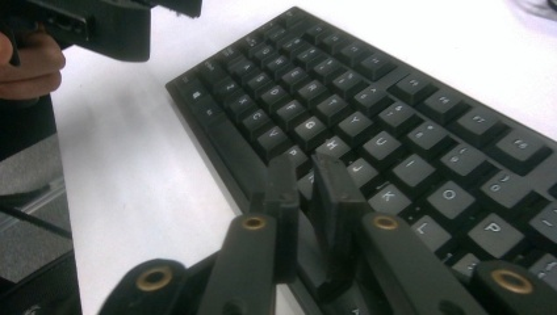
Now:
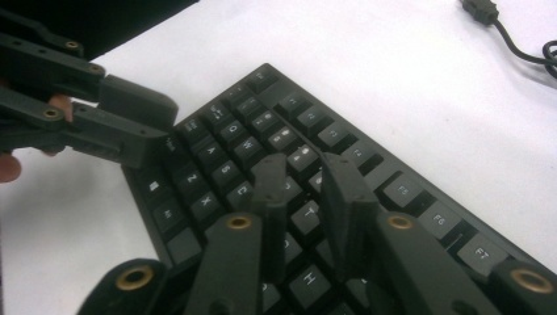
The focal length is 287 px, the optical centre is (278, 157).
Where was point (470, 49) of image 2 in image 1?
out of view
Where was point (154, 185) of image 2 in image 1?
[196, 94]
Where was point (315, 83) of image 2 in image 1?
[338, 26]
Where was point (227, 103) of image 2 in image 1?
[261, 35]
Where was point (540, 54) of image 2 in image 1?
out of view
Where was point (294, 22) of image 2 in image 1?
out of view
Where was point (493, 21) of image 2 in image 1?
out of view
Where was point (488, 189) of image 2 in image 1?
[488, 95]
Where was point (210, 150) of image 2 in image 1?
[247, 67]
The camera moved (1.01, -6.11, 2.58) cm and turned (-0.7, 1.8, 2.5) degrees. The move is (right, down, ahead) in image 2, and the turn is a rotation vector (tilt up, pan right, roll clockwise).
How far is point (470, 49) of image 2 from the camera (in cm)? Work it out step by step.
Same point in image 1: out of view, so can't triangulate
Depth by eye ≈ 20.3 cm
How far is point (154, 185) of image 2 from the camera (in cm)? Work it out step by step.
Same point in image 1: (196, 94)
Lens distortion: small
Corrected for the turn = (196, 94) rotated by (0.7, -1.8, -2.5) degrees = (183, 94)
Parallax in y = 94 - 185 = -91 px
Pixels from centre = 94 - 157 = -63 px
Depth = (focal length * move down - pixels from centre * move ahead) / parallax = (287 * (-6.11) - (-63) * 2.58) / (-91) = (-1753.57 - (-162.54)) / (-91) = -1591.03 / (-91) = 17.5 cm
